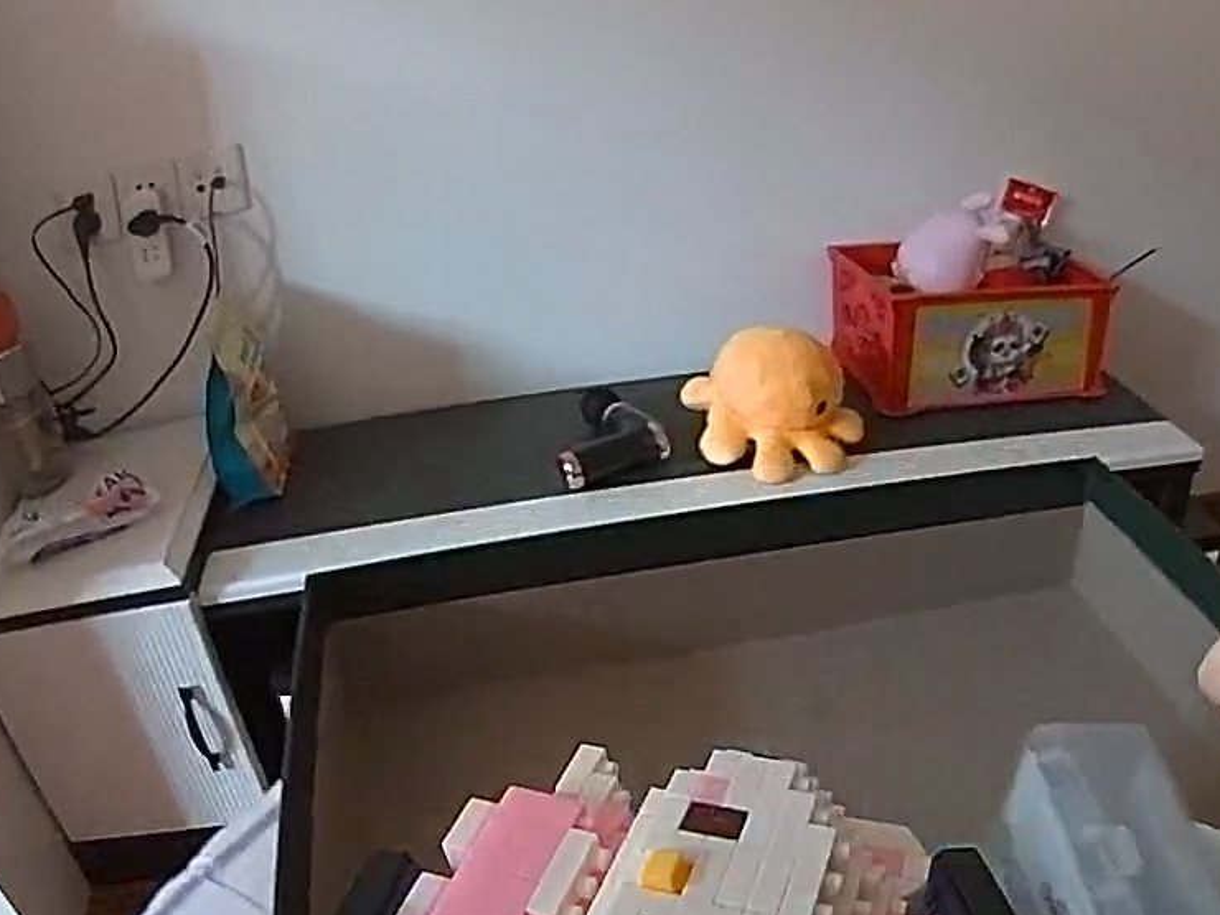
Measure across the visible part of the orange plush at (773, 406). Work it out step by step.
True span ≈ 17.1 cm
Opposite edges: (699, 434), (844, 380)
Span in pixels = √((844 − 699)² + (434 − 380)²) = 155 px
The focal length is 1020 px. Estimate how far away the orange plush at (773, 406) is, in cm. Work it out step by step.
Distance = focal length × true span / span in pixels = 1020 × 17.1 / 155 = 112.5 cm
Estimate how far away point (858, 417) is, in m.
1.14
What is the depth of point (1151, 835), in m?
0.20
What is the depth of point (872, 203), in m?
1.26
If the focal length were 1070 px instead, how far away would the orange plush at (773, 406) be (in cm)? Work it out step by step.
Distance = focal length × true span / span in pixels = 1070 × 17.1 / 155 = 118.0 cm
